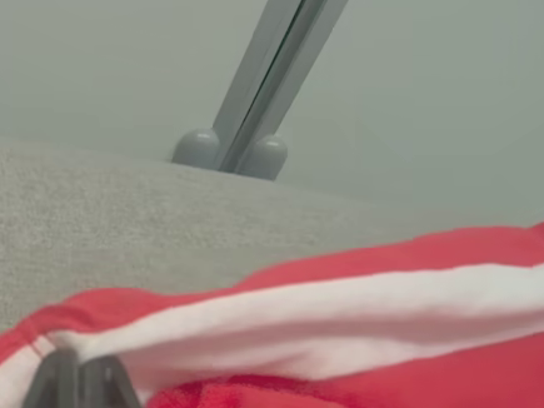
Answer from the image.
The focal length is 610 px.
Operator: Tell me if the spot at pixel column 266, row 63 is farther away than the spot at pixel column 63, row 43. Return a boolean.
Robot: True
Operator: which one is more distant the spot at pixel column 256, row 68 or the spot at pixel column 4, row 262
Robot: My answer is the spot at pixel column 256, row 68.
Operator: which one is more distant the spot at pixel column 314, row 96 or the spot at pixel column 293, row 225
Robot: The farther one is the spot at pixel column 314, row 96.
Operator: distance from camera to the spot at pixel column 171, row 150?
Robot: 58.5 cm from the camera.
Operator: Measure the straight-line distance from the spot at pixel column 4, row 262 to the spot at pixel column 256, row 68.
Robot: Somewhere around 44.5 cm.
